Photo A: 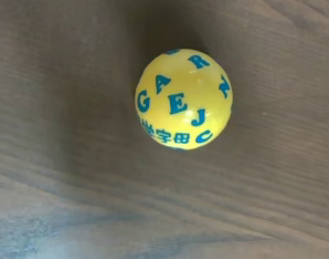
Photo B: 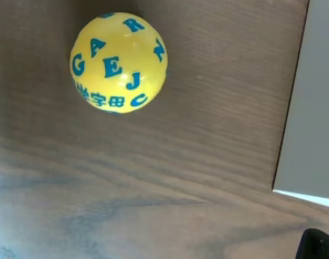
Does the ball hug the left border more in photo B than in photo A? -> Yes.
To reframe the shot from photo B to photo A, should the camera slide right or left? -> Left.
